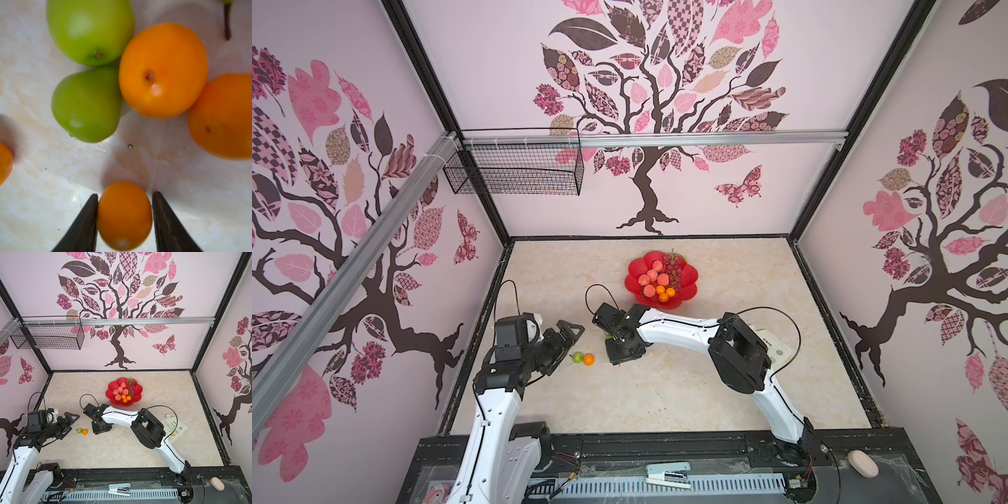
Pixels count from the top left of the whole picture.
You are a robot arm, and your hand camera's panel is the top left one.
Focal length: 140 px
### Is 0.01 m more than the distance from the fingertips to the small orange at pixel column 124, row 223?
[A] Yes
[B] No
B

